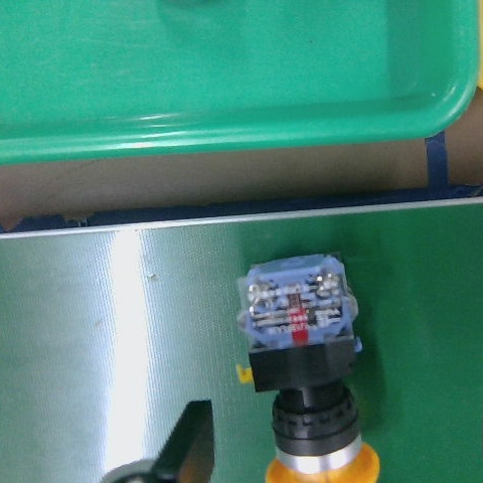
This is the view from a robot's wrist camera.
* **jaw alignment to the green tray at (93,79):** 11.7 cm left, then 12.7 cm up.
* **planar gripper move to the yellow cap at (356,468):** 0.2 cm right, then 1.1 cm down.
